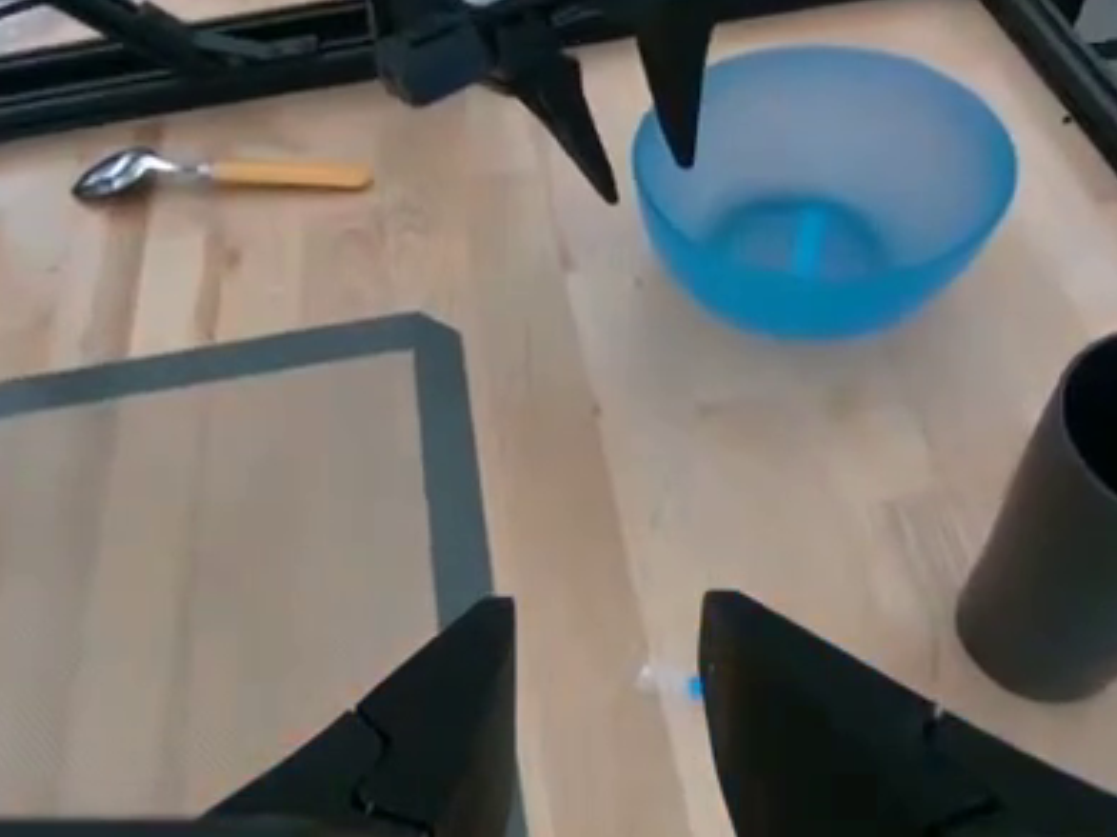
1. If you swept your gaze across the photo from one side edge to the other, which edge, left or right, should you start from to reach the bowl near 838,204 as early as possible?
Right
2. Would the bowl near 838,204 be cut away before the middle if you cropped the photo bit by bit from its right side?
Yes
